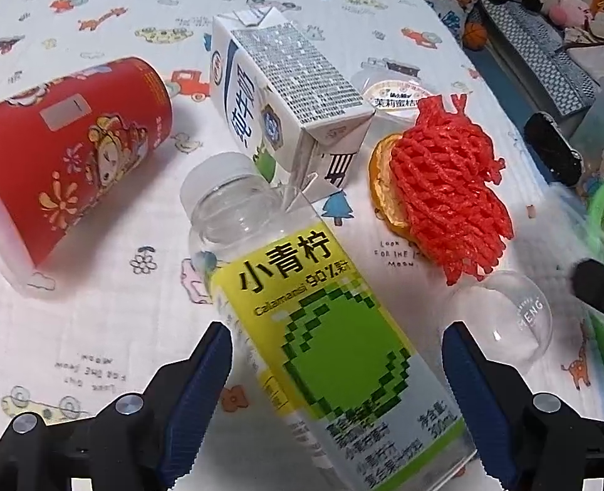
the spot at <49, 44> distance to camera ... 24.9 centimetres
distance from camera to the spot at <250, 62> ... 16.9 centimetres
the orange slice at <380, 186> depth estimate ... 20.0 centimetres
